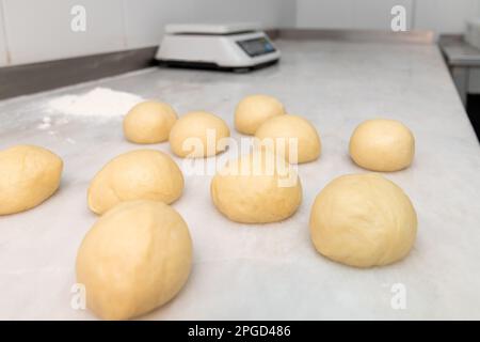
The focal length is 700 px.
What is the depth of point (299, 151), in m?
1.286
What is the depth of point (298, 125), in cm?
130.0
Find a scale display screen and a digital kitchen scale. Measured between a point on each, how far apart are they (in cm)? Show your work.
Scale display screen: at (256, 46), depth ≈ 211.4 cm
Digital kitchen scale: at (217, 46), depth ≈ 201.6 cm
Difference in the image plane ≈ 11.7 cm
Depth difference = 211.4 - 201.6 = 9.8 cm
Distance = sqrt(difference in the image plane^2 + depth difference^2) = sqrt(11.7^2 + 9.8^2) = 15.3 cm
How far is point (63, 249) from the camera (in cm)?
108.5
